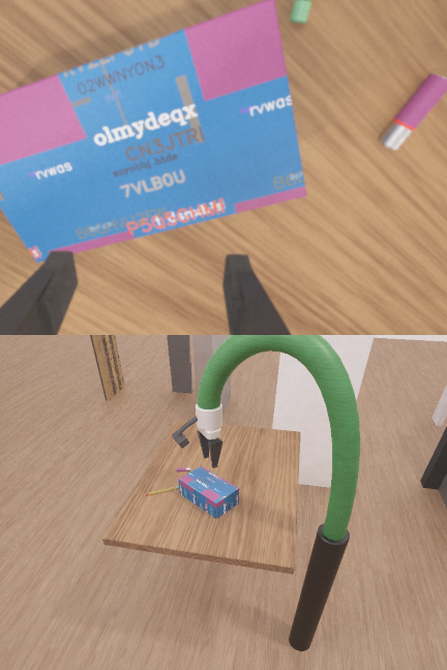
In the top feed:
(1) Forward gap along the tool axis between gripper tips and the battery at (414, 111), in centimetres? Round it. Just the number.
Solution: 11
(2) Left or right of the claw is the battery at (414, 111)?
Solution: right
